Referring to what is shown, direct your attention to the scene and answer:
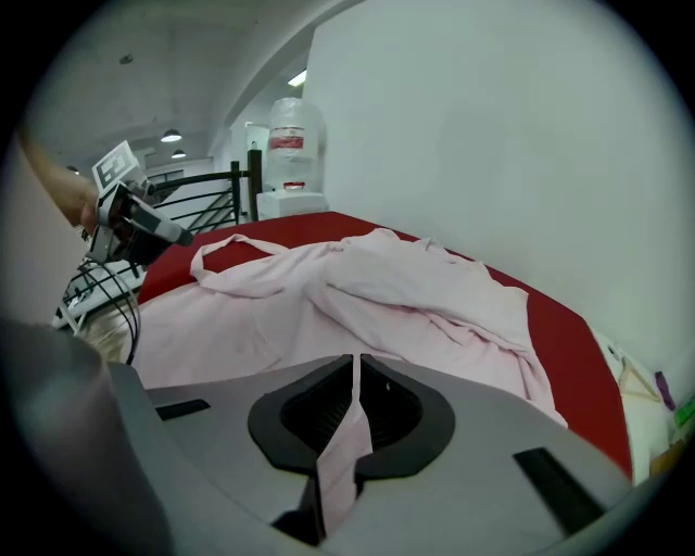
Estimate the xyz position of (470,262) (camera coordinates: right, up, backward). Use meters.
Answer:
(0.337, 0.040, -0.418)

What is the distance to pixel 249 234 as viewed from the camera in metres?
0.46

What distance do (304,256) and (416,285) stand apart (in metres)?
0.22

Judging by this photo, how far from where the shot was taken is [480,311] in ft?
0.73

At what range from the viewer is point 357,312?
21.3cm

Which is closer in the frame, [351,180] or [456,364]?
[456,364]

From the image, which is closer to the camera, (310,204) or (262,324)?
(262,324)

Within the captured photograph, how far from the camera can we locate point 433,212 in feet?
1.74

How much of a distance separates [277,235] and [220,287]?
11.09 inches

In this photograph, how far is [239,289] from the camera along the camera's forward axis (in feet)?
0.73

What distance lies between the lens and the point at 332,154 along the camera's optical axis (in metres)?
0.72

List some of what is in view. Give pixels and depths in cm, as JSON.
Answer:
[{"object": "garment", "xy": [391, 282], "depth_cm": 27.3}]

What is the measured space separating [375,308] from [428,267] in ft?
0.68

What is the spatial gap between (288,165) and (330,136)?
0.28 metres

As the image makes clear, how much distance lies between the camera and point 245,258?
1.055ft

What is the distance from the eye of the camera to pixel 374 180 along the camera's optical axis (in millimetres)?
636

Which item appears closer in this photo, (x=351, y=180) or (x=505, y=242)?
(x=505, y=242)

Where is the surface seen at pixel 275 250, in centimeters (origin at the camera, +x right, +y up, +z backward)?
(-18.1, 5.9, -35.0)
